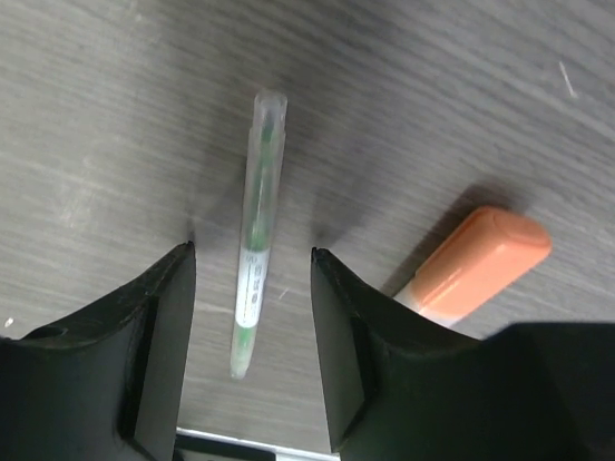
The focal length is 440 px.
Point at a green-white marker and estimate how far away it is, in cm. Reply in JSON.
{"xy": [266, 137], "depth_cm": 11.8}
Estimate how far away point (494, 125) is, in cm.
11.4
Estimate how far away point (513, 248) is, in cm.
12.3
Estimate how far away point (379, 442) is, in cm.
6.9
